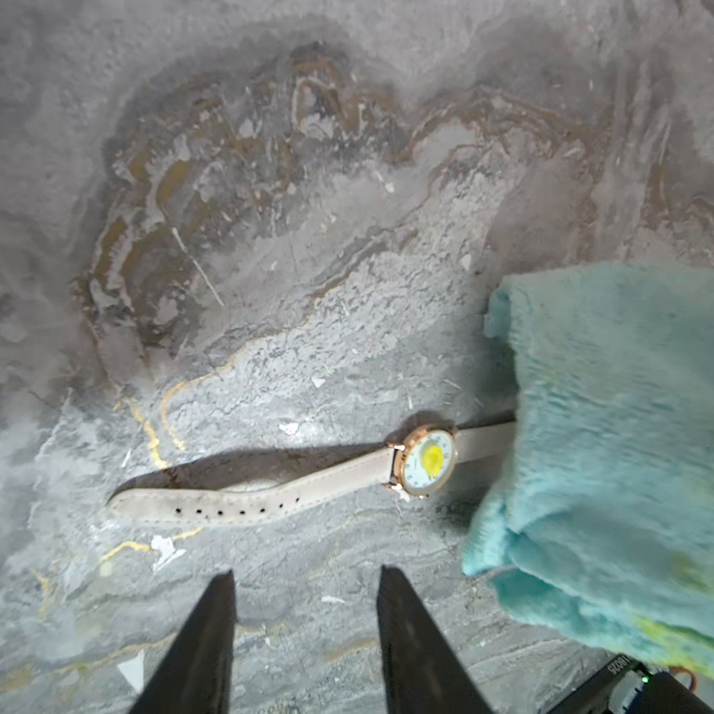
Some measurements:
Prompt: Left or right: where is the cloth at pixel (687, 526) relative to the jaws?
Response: right

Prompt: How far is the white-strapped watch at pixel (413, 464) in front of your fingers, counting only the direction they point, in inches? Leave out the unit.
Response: 2.9

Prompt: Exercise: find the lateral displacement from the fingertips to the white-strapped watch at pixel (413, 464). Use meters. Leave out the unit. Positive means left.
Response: -0.045

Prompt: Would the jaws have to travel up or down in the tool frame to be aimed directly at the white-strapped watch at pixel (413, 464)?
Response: down

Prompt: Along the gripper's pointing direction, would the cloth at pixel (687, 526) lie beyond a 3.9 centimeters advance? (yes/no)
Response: No

